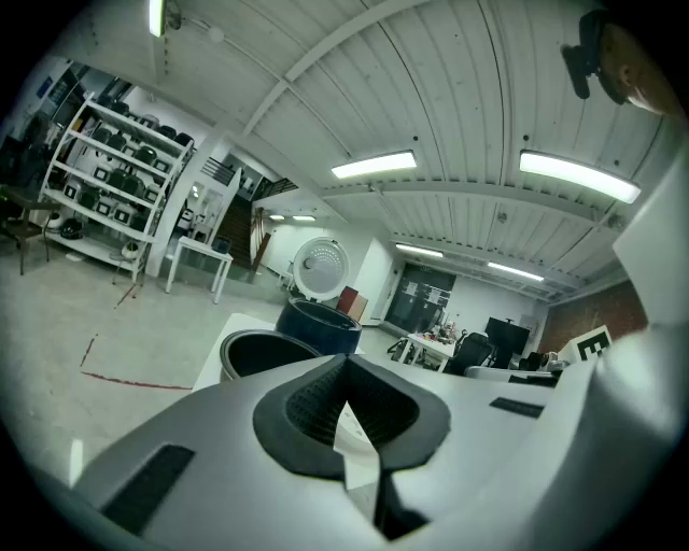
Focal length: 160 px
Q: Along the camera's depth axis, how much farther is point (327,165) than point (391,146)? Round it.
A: Estimated 3 feet.
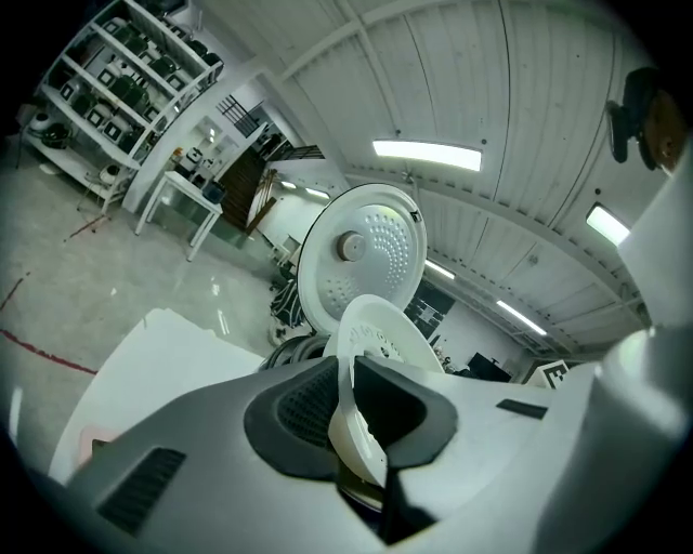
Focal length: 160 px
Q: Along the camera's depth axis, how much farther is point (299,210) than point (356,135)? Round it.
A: Estimated 7 feet.
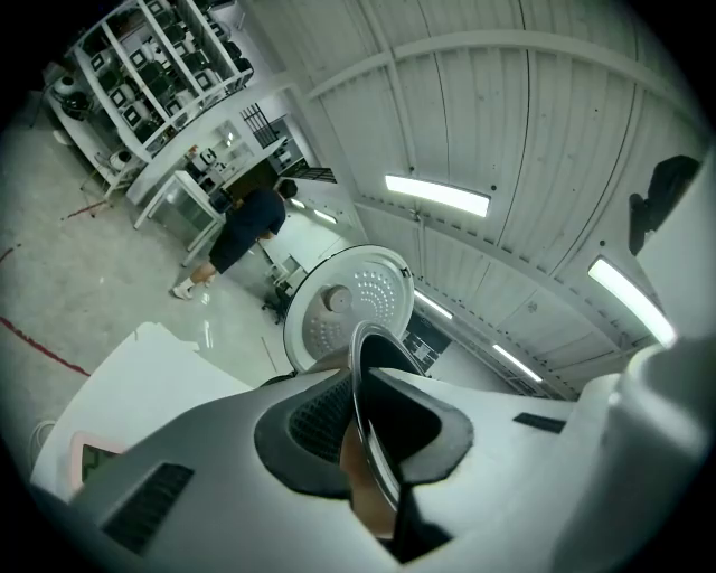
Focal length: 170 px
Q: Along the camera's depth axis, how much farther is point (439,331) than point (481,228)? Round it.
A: Estimated 9 feet.
